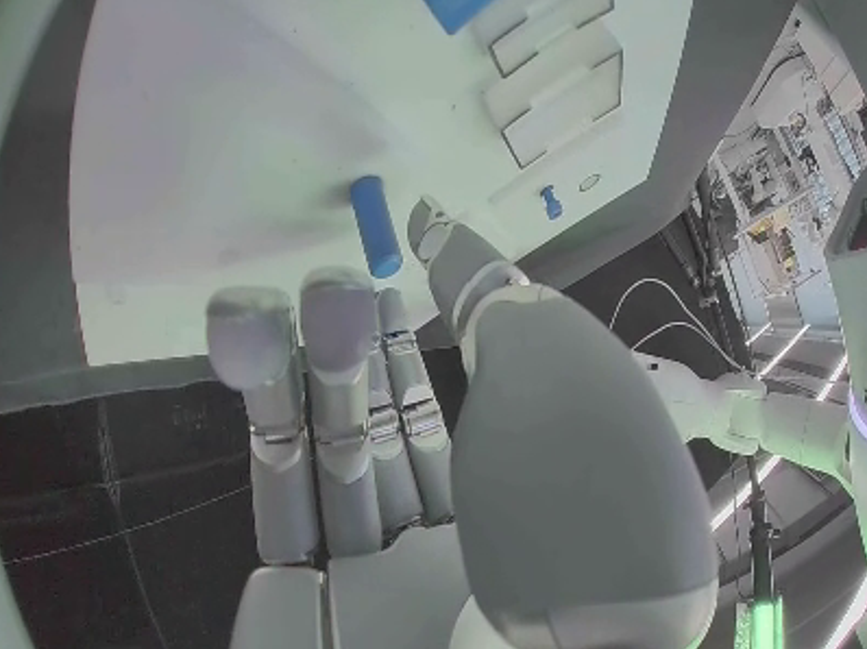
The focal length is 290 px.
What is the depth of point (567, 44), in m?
0.10
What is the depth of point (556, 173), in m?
0.20
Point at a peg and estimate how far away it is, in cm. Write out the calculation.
Pixel: (377, 223)
Opposite edges: (362, 177), (388, 278)
Span in pixels = √((388 - 362)² + (278 - 177)²) = 104 px
Physical span ≈ 4.4 cm
Distance = focal length · physical span / span in pixels = 290 · 4.4 / 104 = 12.3 cm
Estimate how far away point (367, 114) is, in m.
0.10
